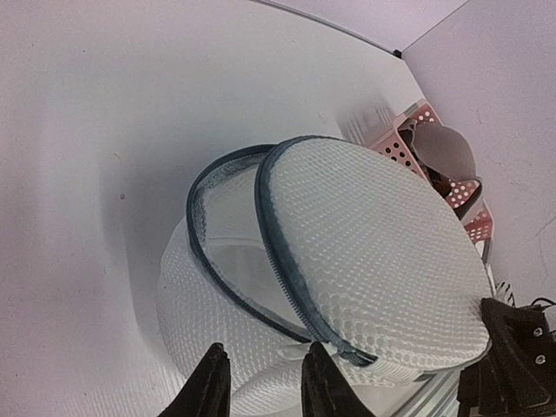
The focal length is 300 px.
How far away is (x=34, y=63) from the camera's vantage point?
223 mm

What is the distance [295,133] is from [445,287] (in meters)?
0.286

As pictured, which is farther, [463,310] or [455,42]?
[455,42]

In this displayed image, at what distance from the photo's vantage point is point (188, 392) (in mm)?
63

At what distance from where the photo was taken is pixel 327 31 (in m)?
0.553

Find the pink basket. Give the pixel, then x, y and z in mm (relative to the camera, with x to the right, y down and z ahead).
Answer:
(397,147), at (170, -76, 370)

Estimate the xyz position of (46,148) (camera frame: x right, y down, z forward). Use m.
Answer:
(-0.202, -0.050, 0.212)

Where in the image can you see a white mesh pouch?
[374,252]

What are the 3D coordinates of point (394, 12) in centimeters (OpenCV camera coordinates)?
(32.4, -49.9, 61.8)

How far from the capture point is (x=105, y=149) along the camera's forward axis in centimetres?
24.3

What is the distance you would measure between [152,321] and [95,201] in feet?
0.366

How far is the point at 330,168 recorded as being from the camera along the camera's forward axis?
0.167 metres

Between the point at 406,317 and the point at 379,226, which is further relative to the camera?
the point at 379,226

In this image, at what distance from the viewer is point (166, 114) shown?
29.0 cm

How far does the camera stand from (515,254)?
0.577 meters

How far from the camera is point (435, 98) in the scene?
72.9cm

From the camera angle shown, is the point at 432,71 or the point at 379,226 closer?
the point at 379,226

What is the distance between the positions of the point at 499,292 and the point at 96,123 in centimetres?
91.6

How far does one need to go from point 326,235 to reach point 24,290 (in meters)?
0.225
